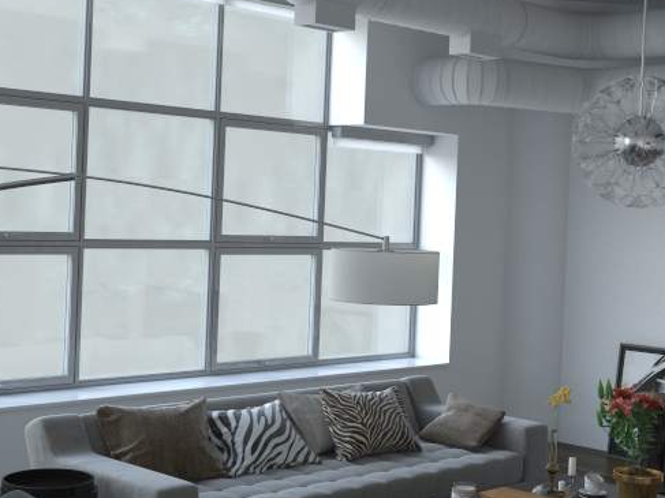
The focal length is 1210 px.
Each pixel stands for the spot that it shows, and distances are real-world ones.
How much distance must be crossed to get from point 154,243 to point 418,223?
7.42 feet

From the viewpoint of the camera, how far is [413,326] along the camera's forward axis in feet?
28.0

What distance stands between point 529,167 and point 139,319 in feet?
57.1

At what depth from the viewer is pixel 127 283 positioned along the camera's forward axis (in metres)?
24.5

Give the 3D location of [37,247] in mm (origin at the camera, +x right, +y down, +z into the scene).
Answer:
(-1545, -9, 6410)

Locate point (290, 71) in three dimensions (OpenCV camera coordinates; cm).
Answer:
(-100, -422, 2875)

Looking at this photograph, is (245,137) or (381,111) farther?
(245,137)

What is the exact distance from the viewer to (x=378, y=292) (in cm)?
459

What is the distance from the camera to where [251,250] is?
744cm

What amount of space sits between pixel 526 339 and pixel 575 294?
1.57 feet

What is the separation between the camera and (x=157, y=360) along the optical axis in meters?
25.2

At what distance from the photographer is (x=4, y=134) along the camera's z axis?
22544 mm

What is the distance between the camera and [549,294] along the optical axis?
8652 mm

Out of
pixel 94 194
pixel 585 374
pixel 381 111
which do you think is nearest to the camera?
pixel 381 111

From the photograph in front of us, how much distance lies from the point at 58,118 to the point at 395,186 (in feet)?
34.8

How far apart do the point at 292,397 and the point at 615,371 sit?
3.20 m

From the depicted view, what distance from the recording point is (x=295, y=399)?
6.05 metres

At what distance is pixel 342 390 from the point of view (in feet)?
21.1

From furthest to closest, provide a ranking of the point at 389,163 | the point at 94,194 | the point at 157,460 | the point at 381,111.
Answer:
the point at 389,163 > the point at 94,194 > the point at 381,111 > the point at 157,460

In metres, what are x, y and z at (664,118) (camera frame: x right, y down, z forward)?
(1.31, -0.52, 4.73)

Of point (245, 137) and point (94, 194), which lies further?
point (245, 137)

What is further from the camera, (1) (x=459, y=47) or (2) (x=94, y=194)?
(2) (x=94, y=194)

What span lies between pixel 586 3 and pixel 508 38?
0.92 m
